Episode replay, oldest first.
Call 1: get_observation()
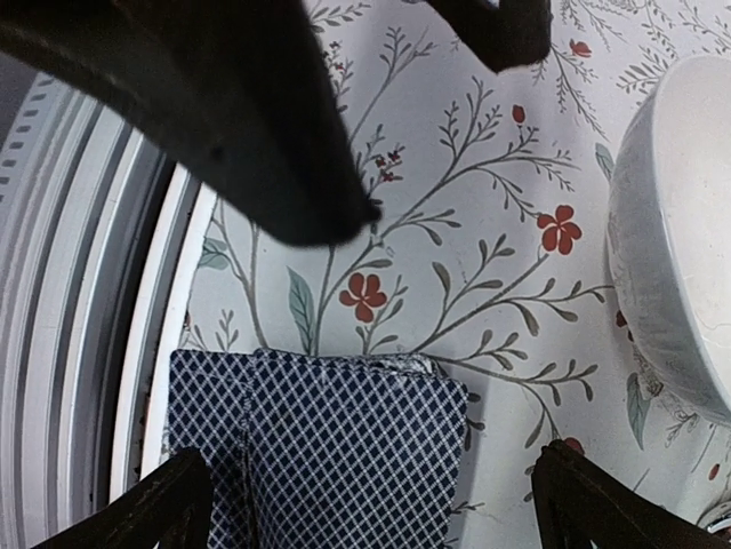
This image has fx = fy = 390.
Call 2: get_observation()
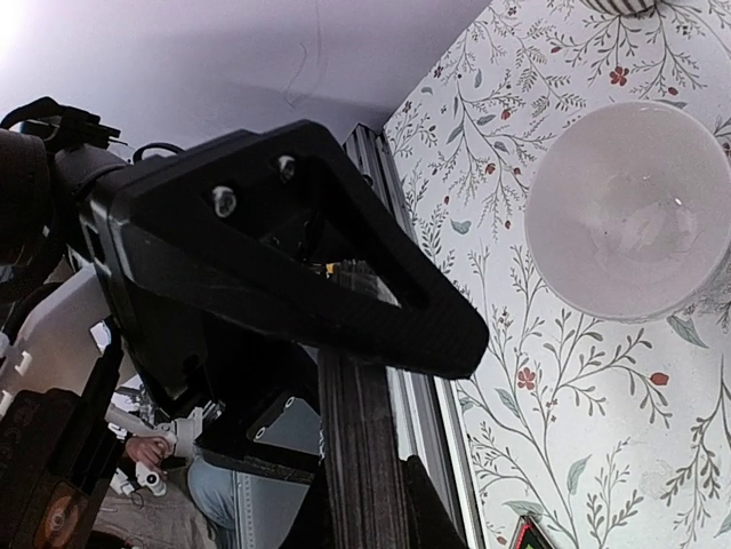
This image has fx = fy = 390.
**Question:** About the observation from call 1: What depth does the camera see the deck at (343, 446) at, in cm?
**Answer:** around 10.1 centimetres

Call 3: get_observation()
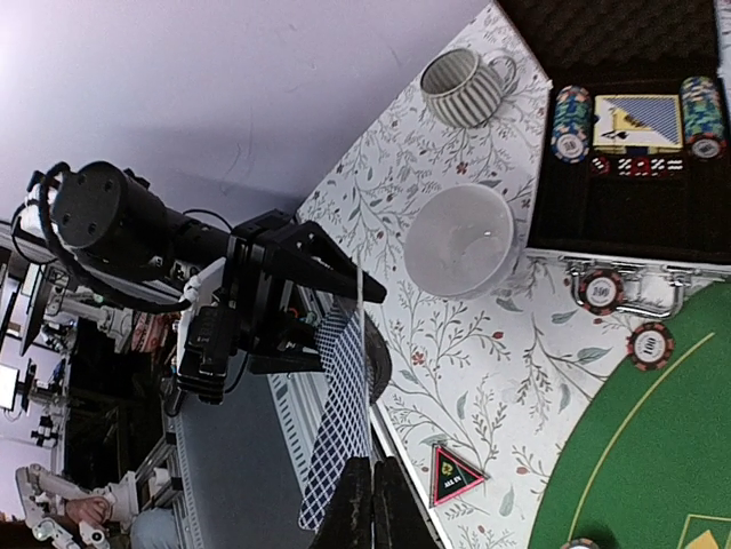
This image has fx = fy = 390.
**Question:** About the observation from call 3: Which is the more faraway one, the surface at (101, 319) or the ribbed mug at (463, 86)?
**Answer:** the surface at (101, 319)

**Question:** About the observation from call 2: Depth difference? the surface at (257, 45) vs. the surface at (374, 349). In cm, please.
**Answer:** around 37.6 centimetres

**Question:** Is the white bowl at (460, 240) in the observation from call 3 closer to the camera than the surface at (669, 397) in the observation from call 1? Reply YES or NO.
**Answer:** NO

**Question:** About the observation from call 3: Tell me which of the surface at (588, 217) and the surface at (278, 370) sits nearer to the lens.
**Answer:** the surface at (278, 370)

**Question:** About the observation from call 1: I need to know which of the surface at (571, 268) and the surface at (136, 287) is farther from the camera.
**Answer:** the surface at (136, 287)

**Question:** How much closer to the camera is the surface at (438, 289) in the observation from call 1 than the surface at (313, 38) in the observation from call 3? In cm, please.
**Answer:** 42.5 centimetres

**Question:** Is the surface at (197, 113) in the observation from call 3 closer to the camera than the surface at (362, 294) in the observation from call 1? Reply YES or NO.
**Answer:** NO

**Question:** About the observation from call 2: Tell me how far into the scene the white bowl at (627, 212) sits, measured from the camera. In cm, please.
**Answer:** around 19.4 centimetres

